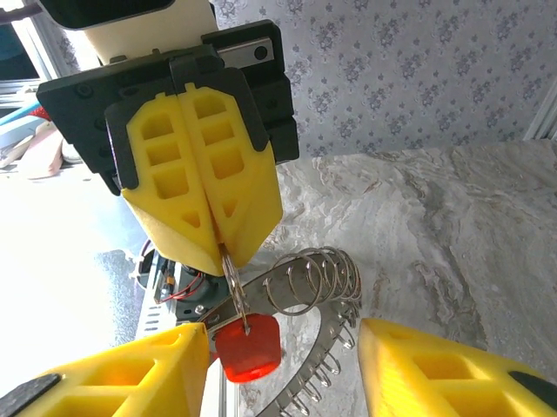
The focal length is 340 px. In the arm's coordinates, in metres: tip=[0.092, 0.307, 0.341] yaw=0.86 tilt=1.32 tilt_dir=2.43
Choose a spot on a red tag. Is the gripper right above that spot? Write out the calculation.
Red tag: pixel (250, 356)
Spot straight below the gripper: below the picture
Error right in the picture: about -0.012 m
Error up in the picture: about 0.009 m
Picture right, in the arm's axes = (cos(yaw), sin(yaw)) = (cos(0.86), sin(0.86)) = (0.652, 0.758)
Picture up, in the arm's axes = (-sin(yaw), cos(yaw)) = (-0.758, 0.652)
Move = error right * picture right + error up * picture up = -0.012 * (0.652, 0.758) + 0.009 * (-0.758, 0.652) = (-0.015, -0.003) m
New position = tip + move = (0.092, 0.307) + (-0.015, -0.003) = (0.077, 0.304) m
Length of the move = sqrt((-0.015)^2 + (-0.003)^2) = 0.015 m
Lined up (within 0.02 m)? 0.015 < 0.02, so yes
